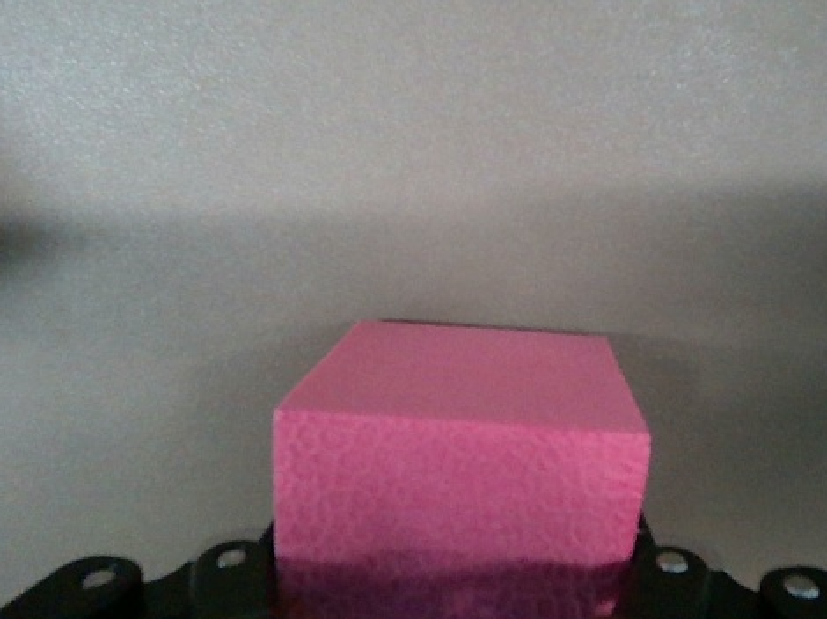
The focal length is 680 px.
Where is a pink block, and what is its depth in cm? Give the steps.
Position in the image: (461, 466)
Edges: (275, 497), (643, 497)
Span in the image = 643 - 275 = 368 px
Real span ≈ 5.9 cm
Distance = focal length * real span / span in the image = 680 * 5.9 / 368 = 10.9 cm
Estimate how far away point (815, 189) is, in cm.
16.6
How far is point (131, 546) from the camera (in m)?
0.175
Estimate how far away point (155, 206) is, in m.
0.162
